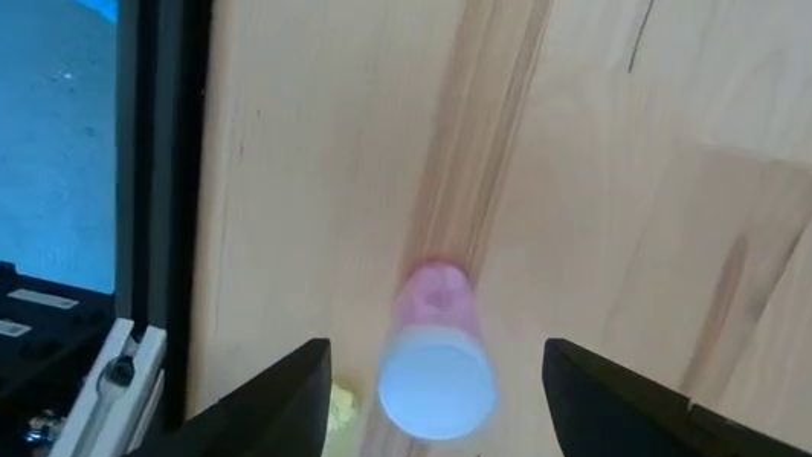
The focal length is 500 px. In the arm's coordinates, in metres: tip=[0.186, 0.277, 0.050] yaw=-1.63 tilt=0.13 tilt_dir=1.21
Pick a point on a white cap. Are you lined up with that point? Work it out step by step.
White cap: at (435, 355)
Spot straight below the gripper: (451, 356)
Error right in the image ≈ -0.003 m
Error up in the image ≈ 0.004 m
Image right, in the arm's axes = (cos(yaw), sin(yaw)) = (cos(-1.63), sin(-1.63)) = (-0.059, -0.998)
Image up, in the arm's axes = (-sin(yaw), cos(yaw)) = (0.998, -0.059)
Move = error right * image right + error up * image up = -0.003 * (-0.059, -0.998) + 0.004 * (0.998, -0.059) = (0.004, 0.003) m
Goal = tip + move = (0.186, 0.277) + (0.004, 0.003) = (0.190, 0.280) m
Length of the move = sqrt(0.004^2 + 0.003^2) = 0.005 m
Lined up (within 0.02 m)? 0.005 < 0.02, so yes
